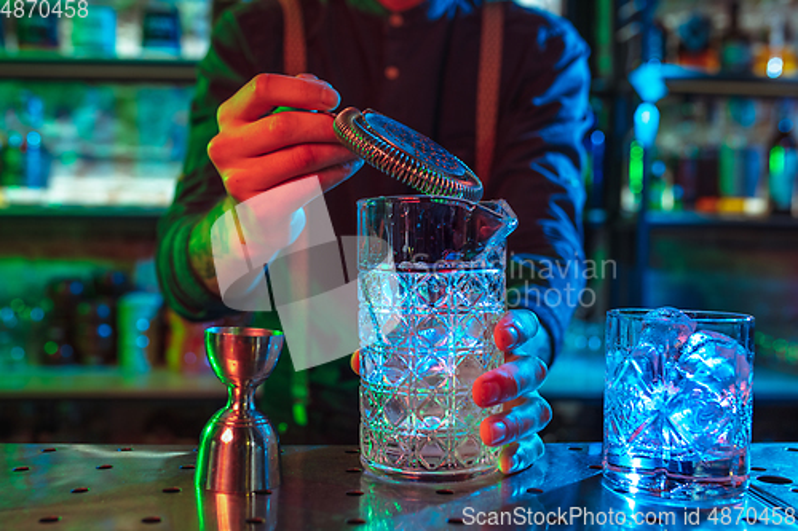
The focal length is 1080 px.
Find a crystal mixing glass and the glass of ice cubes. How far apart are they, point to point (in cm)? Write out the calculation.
Crystal mixing glass: at (428, 330), depth ≈ 59.8 cm
Glass of ice cubes: at (677, 404), depth ≈ 56.2 cm
Difference across the image ≈ 13.3 cm
Depth difference = 59.8 - 56.2 = 3.6 cm
Distance = √(difference across the image² + depth difference²) = √(13.3² + 3.6²) = 13.8 cm
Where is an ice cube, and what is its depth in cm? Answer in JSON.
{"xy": [711, 389], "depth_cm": 56.4}
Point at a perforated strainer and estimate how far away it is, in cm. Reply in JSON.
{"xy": [406, 155], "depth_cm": 56.6}
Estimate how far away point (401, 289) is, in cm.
59.8
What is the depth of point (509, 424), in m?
0.58
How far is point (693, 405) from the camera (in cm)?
56.1
